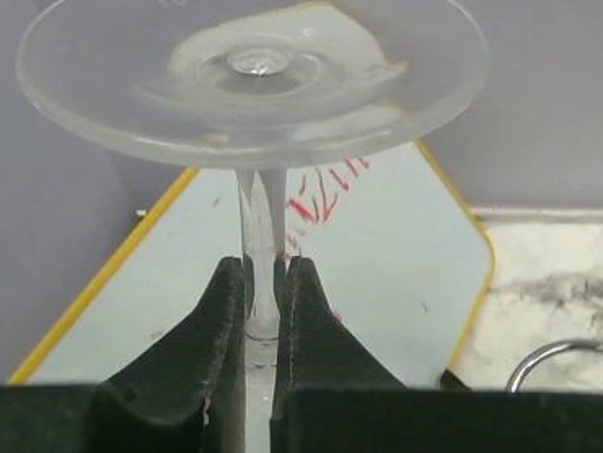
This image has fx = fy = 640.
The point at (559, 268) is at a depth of 61 centimetres.
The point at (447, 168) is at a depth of 62 centimetres.
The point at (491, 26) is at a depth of 48 centimetres.
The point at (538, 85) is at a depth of 52 centimetres.
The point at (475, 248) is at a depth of 57 centimetres.
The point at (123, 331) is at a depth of 35 centimetres.
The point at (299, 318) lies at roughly 11 centimetres from the camera.
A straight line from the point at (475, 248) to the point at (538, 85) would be 15 centimetres long.
